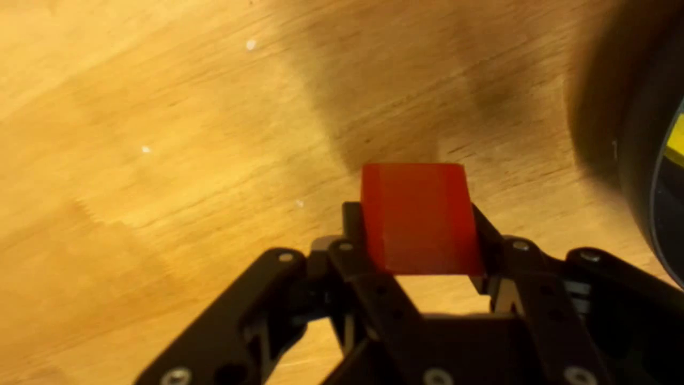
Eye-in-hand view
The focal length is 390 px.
How wide must the gripper open to fit around the red block?
Options: 4.2cm | 2.8cm | 1.9cm | 6.2cm
4.2cm
